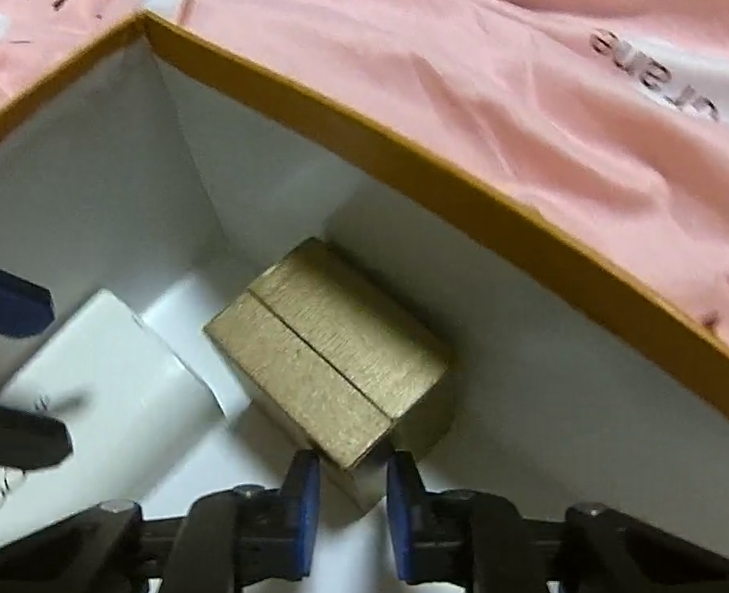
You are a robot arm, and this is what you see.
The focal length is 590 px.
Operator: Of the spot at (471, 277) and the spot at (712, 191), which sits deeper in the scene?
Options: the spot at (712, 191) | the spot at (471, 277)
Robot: the spot at (712, 191)
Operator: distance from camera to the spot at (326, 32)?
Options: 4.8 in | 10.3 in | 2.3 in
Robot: 10.3 in
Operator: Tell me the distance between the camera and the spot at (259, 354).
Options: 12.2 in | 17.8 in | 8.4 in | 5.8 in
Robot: 5.8 in
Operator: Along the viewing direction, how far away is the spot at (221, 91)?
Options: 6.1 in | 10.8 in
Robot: 6.1 in
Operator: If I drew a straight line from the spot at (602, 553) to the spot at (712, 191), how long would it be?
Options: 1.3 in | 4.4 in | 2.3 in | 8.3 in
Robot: 8.3 in
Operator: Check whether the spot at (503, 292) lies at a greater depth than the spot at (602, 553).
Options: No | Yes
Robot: Yes
